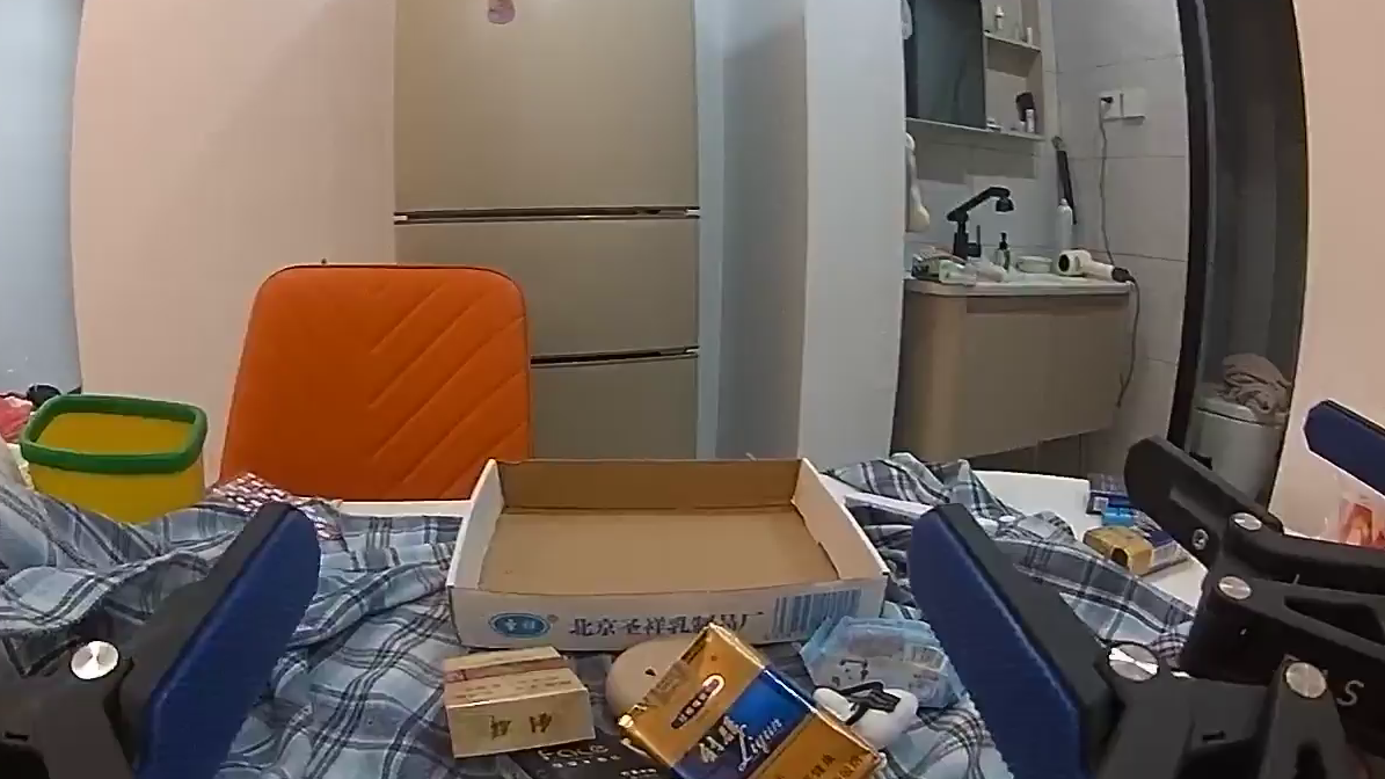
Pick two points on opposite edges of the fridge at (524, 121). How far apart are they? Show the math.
Real span: about 51.5 cm
Endpoints: (395, 121), (695, 121)
Span in the image = 695 - 395 = 300 px
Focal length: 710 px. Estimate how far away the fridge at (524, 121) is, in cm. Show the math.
Distance = focal length * real span / span in the image = 710 * 51.5 / 300 = 121.9 cm
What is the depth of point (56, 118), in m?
2.62
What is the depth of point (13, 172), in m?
2.36
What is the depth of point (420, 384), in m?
0.74
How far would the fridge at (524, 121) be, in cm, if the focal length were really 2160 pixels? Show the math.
Distance = focal length * real span / span in the image = 2160 * 51.5 / 300 = 370.8 cm
